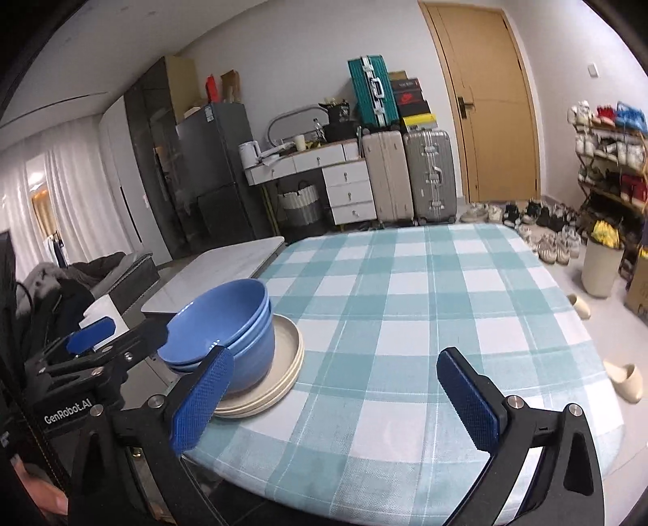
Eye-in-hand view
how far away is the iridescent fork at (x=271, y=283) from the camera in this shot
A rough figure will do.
no iridescent fork in this image

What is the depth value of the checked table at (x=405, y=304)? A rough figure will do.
about 41 cm

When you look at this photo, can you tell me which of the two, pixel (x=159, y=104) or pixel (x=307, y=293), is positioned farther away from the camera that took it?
pixel (x=159, y=104)

